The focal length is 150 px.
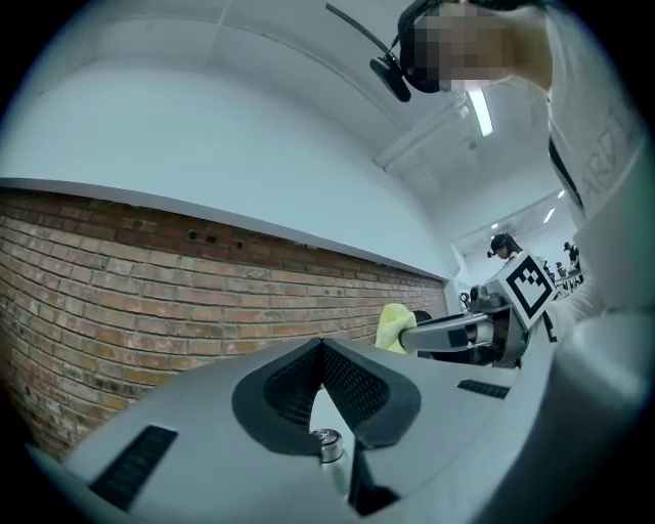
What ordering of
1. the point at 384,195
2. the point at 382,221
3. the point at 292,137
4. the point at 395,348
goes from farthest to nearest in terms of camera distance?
the point at 384,195 > the point at 382,221 > the point at 292,137 > the point at 395,348

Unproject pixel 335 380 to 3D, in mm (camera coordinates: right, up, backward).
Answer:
(5, -71, -80)

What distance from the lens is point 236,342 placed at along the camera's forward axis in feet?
1.607

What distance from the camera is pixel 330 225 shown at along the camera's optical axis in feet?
2.613

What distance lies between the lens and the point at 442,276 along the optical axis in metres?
2.088

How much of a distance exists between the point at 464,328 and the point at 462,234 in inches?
136.89

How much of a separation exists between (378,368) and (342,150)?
164.1 centimetres

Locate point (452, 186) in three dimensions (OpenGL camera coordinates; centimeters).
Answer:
(266.2, 161.4, -253.9)

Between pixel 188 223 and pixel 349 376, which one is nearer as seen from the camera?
pixel 349 376

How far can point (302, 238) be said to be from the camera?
0.726 metres

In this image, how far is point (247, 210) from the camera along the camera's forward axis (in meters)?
0.539

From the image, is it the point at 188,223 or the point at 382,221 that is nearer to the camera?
the point at 188,223

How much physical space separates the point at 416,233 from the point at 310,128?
163.1cm

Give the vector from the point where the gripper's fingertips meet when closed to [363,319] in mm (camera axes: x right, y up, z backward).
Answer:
(224, -306, -816)

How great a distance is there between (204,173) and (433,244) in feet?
9.509

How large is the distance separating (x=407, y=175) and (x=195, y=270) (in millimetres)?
3148

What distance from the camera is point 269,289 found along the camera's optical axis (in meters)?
0.640

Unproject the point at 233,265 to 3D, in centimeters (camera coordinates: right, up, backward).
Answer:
(-38.1, -1.1, -57.7)

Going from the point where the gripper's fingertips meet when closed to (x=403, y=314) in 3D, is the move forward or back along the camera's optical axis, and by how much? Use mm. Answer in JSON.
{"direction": "forward", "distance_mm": 69}

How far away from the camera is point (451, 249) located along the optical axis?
99.27 inches

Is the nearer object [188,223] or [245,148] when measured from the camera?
[188,223]

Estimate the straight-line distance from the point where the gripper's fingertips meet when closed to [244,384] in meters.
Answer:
0.074

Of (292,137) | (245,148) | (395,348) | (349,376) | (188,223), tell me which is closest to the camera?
(349,376)

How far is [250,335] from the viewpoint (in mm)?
529

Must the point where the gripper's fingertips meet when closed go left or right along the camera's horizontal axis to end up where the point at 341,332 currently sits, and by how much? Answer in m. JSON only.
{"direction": "right", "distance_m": 0.069}

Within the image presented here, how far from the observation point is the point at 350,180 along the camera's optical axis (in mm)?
1132

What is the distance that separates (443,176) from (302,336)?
12.153ft
